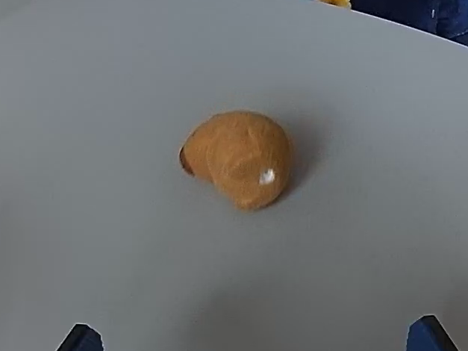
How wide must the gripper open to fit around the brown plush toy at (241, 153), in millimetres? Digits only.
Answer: 43
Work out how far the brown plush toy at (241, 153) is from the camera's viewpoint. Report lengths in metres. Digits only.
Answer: 0.171
